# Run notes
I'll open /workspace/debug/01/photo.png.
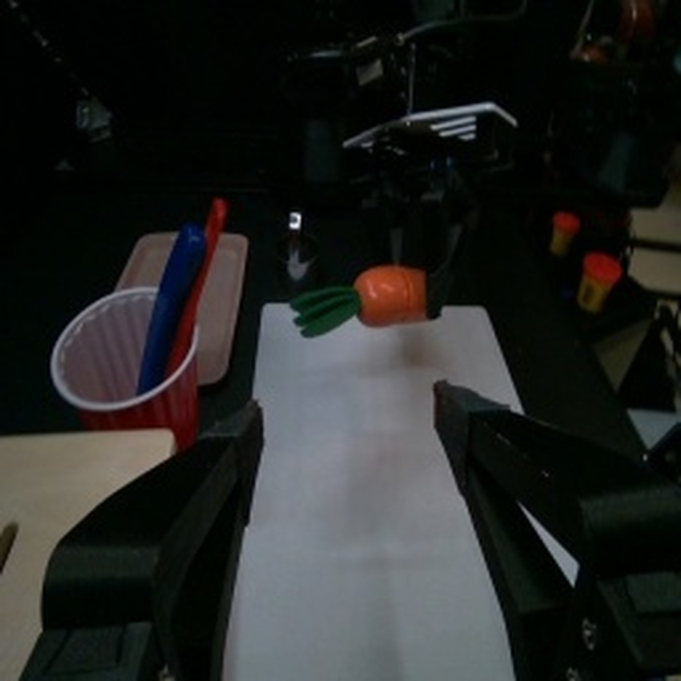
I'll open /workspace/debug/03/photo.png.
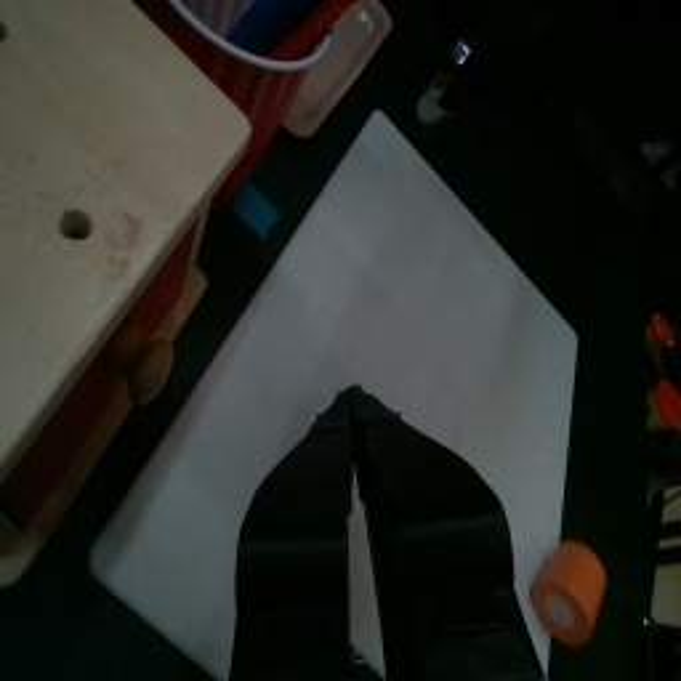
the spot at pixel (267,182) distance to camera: 306 millimetres
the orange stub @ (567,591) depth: 274 millimetres
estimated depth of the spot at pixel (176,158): 149 millimetres
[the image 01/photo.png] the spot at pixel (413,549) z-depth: 328 millimetres
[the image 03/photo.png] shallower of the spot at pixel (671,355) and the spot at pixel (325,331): the spot at pixel (325,331)
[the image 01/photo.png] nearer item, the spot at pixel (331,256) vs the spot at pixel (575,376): the spot at pixel (575,376)
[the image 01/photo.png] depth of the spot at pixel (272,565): 316 millimetres
